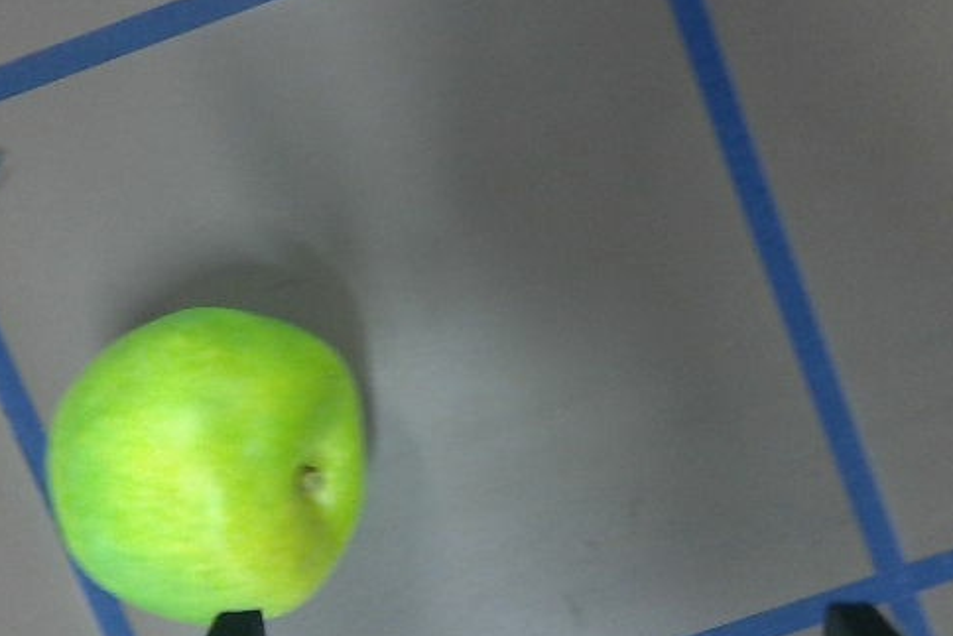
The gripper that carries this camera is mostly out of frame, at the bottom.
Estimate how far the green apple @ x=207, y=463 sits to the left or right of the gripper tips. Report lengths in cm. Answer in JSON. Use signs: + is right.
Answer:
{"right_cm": -7.6}
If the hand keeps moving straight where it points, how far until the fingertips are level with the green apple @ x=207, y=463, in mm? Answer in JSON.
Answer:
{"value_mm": 63}
